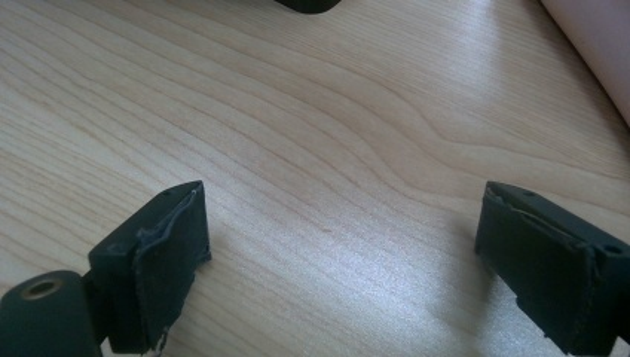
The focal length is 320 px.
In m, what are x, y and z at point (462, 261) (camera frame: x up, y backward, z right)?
(-0.026, -0.099, 0.046)

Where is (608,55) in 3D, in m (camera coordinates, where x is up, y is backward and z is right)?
(0.046, -0.121, 0.111)

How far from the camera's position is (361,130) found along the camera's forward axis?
12.2cm

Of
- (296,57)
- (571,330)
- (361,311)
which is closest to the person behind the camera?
(571,330)

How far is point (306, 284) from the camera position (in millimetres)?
96

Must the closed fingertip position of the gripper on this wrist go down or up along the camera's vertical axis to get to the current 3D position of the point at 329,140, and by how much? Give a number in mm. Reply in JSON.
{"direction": "up", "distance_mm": 20}

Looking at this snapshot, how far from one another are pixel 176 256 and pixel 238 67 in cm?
9.2

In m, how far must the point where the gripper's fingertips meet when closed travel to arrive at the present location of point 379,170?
0.02

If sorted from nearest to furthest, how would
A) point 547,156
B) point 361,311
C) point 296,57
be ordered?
point 361,311 → point 547,156 → point 296,57

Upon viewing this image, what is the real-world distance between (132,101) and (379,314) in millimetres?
120

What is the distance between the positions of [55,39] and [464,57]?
0.594 ft

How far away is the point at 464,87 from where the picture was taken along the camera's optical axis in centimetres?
13.2

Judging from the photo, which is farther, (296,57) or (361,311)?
(296,57)

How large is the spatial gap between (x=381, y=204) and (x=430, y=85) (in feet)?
0.19

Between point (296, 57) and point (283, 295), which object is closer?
point (283, 295)

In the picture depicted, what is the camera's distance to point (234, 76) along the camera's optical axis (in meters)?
0.13

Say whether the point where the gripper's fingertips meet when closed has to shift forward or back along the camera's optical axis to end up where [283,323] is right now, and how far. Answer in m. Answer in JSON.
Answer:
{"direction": "back", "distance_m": 0.021}

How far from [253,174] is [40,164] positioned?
77 mm

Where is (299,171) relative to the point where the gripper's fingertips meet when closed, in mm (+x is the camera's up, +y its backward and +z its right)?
(9, -1, -14)

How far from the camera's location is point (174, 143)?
0.12 meters

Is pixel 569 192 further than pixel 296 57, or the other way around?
pixel 296 57

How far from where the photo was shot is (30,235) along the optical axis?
0.337ft

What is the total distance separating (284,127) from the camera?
0.12m

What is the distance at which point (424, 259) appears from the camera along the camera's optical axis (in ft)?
0.33

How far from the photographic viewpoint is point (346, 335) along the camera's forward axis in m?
0.09

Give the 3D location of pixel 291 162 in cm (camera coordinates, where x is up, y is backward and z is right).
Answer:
(0.5, -11.5, -0.8)

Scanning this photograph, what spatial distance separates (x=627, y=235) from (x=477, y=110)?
6.2 cm
